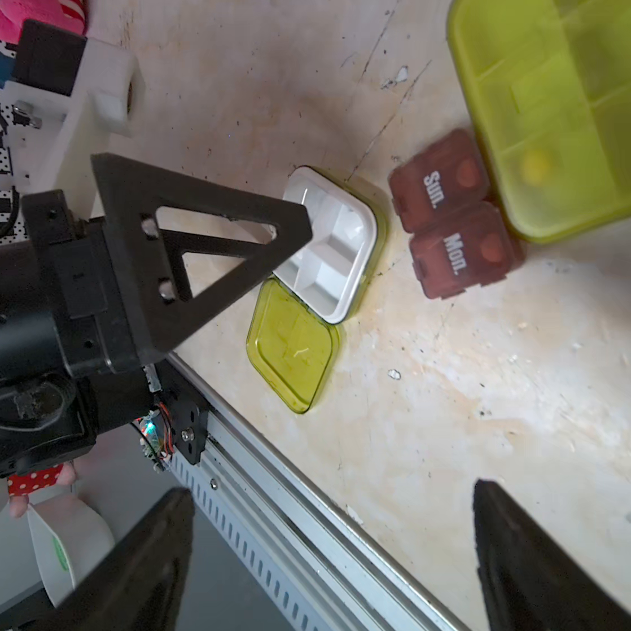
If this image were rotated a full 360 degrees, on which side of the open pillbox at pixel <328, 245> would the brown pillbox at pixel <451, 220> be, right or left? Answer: right
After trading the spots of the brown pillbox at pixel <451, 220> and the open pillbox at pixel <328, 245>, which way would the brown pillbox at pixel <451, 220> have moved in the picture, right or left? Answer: left
